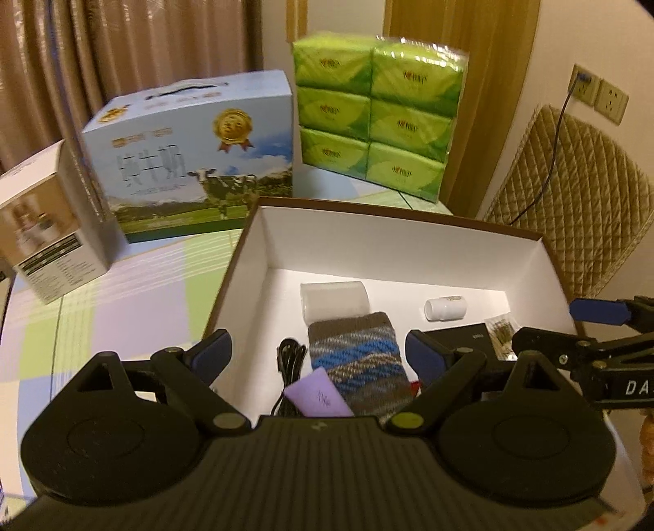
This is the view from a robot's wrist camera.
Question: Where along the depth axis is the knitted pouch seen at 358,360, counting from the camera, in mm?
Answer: 280

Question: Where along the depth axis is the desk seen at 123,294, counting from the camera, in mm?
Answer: 352

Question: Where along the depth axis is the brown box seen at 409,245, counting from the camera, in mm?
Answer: 333

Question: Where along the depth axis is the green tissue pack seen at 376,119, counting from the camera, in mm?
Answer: 432

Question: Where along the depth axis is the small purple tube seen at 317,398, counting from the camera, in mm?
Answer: 257

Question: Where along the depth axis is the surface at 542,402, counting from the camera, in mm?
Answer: 55

